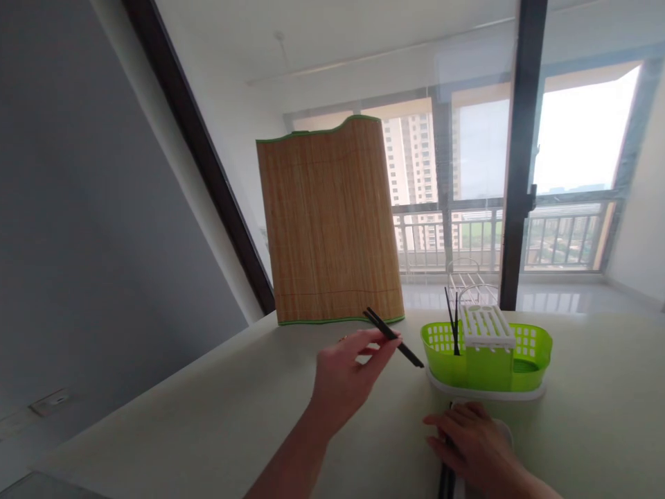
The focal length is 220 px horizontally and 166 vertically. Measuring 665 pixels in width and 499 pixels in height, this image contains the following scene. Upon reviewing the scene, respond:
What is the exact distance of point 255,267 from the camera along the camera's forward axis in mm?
1198

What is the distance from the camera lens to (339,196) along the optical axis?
0.728 m

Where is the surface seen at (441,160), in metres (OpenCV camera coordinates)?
(0.858, -0.958, 1.617)

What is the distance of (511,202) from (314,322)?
0.857 m

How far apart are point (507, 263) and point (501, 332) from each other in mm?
499

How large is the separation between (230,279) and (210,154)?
683mm

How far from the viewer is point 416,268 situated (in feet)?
9.184

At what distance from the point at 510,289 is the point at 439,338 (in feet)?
1.574

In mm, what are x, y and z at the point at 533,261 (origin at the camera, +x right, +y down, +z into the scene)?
(2382, 174, 2061)

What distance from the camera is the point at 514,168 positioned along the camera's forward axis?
52.9cm

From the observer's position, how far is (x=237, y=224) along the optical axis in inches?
44.90

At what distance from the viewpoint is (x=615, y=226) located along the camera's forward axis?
1.396 meters

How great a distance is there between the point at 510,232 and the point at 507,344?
0.521 meters

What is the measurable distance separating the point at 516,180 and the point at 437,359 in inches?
26.79

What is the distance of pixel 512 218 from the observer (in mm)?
569

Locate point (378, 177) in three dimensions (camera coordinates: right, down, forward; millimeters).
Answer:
(138, -285, 656)

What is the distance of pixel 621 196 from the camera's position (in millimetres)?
449

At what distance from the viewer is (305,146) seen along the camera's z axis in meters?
0.780
